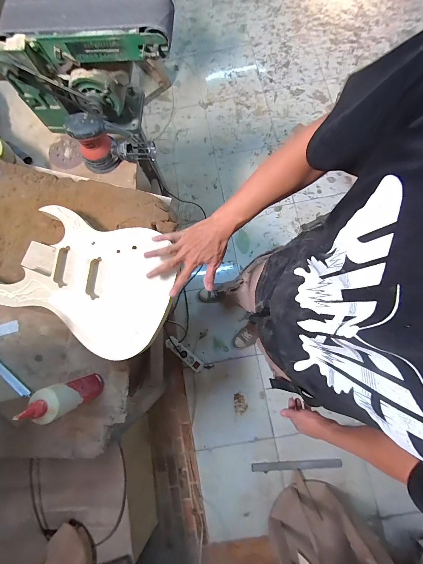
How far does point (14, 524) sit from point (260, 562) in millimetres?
1088

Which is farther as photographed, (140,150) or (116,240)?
(140,150)

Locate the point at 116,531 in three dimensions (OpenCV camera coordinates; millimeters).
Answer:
(-348, 909, 952)

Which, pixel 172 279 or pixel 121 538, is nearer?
pixel 172 279

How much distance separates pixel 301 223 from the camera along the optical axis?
1.460 meters

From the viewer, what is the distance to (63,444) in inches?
25.80

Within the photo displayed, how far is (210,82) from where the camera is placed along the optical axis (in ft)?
5.265

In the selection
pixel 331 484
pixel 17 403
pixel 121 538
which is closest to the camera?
pixel 17 403

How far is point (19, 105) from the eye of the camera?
0.813 m

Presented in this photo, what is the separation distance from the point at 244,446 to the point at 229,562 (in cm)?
47.8

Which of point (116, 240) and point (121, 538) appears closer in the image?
point (116, 240)

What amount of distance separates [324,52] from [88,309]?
7.231ft

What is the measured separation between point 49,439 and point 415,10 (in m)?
3.127

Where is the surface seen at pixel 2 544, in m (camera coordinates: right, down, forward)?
(-0.844, 1.056, 1.044)

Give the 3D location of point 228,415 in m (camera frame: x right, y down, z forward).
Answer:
(0.082, 0.669, 1.306)

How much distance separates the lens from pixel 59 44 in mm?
551

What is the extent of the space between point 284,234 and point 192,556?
63.76 inches

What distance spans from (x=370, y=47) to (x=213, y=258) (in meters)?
2.211

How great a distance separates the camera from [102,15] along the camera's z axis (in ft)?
1.732

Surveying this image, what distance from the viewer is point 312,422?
591 millimetres

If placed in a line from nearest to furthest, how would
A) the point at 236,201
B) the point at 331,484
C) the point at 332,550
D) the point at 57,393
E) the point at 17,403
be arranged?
the point at 236,201 → the point at 57,393 → the point at 17,403 → the point at 332,550 → the point at 331,484

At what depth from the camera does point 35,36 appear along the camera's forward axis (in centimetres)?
53.6

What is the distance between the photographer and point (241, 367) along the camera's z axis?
134.8 cm
